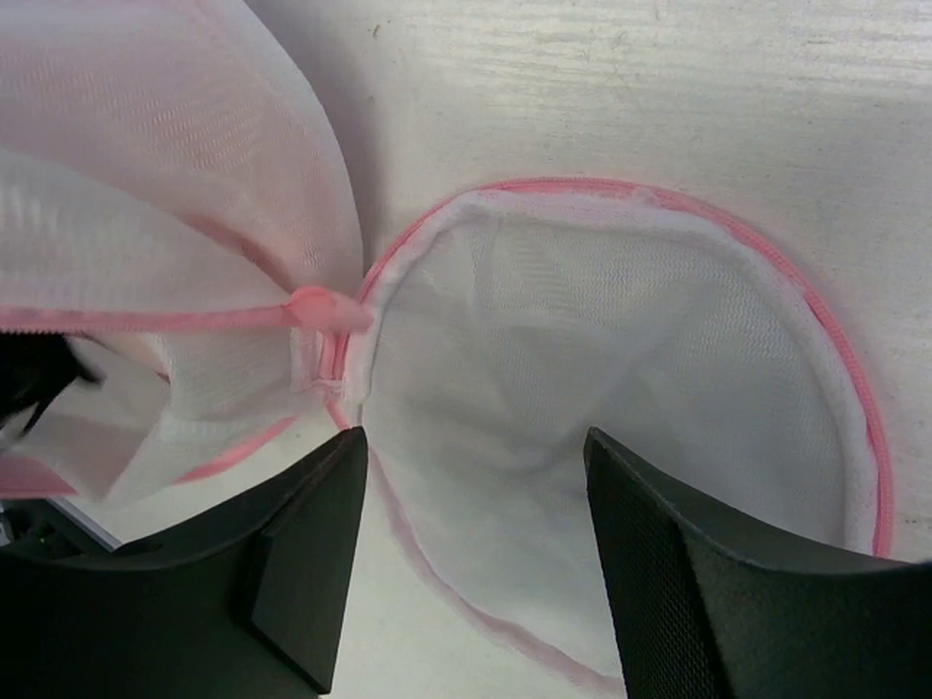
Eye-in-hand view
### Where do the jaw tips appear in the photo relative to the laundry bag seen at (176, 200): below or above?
below

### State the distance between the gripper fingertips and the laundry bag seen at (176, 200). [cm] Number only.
8.9

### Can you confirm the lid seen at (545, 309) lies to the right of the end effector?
yes

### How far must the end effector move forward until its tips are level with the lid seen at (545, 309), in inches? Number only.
1.1

